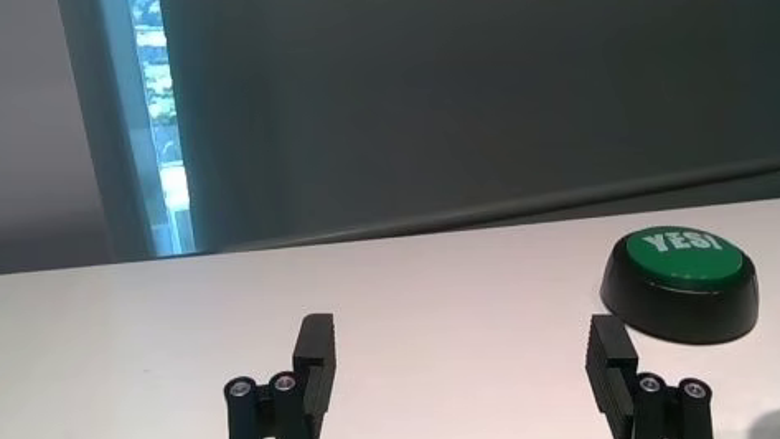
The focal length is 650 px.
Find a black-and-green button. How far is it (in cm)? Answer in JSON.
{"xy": [681, 283], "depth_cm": 33.5}
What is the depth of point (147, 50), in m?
0.763
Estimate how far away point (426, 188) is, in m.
0.835
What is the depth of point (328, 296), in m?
0.398
